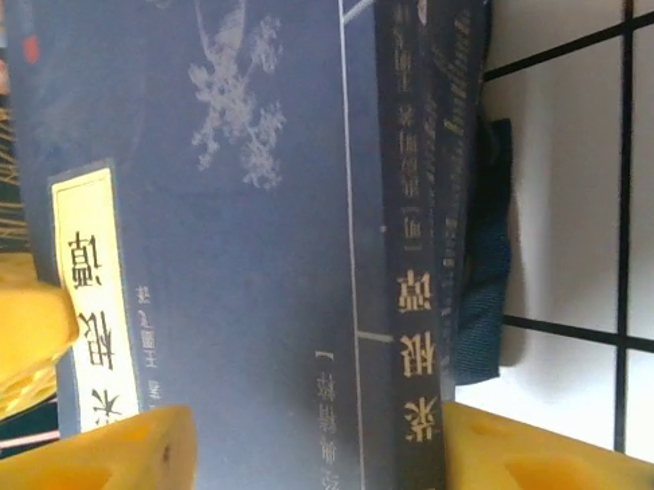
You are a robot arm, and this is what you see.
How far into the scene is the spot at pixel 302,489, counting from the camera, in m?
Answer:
0.099 m
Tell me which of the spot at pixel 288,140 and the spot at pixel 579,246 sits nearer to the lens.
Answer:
the spot at pixel 288,140
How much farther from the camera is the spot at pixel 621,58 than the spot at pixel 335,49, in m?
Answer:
0.093 m
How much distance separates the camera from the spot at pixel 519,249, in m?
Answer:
0.209 m
